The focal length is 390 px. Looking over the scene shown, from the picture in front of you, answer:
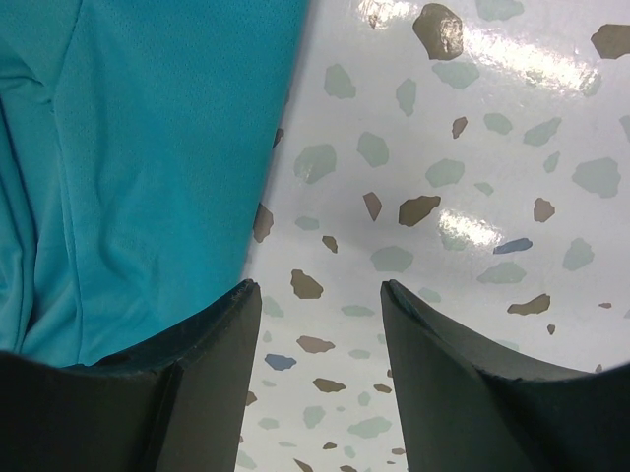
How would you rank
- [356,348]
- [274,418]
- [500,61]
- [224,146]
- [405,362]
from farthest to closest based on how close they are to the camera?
[274,418] > [356,348] > [224,146] > [500,61] > [405,362]

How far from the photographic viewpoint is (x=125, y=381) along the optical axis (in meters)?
0.05

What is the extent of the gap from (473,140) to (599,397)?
0.445 ft

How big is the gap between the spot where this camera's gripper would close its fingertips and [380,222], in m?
0.05

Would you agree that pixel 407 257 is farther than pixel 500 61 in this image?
Yes

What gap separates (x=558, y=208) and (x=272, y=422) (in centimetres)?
20.6

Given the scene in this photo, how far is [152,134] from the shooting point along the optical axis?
0.17 metres

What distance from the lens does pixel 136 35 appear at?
0.480ft

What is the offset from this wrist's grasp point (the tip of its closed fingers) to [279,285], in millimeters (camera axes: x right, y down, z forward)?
(-22, 5, 54)

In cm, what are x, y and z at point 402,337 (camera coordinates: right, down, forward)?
(2.3, 2.8, 11.4)

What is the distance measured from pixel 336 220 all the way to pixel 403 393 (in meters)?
0.09

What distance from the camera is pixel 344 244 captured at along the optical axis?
7.33 inches

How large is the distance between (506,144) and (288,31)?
96mm

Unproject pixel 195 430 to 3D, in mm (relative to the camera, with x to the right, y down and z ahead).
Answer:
(-25, 37, 76)

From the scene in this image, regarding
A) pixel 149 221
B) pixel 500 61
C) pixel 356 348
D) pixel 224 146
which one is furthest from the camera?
pixel 356 348

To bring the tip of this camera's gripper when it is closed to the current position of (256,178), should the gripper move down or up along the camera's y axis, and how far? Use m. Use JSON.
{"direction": "up", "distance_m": 0.046}

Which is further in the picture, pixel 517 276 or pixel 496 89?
pixel 517 276

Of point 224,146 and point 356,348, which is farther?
point 356,348

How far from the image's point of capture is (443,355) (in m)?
0.08

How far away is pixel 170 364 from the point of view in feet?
0.23

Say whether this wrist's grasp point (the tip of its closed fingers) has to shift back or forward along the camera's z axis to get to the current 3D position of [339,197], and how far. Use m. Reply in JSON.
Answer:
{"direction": "forward", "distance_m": 0.027}

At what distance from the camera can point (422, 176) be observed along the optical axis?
0.545 feet

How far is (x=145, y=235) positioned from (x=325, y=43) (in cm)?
12.2

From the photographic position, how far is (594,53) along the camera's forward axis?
0.14 m

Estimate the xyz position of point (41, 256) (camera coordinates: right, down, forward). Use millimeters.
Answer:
(-152, 8, 206)

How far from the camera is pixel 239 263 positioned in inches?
7.64

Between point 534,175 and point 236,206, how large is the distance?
128 millimetres
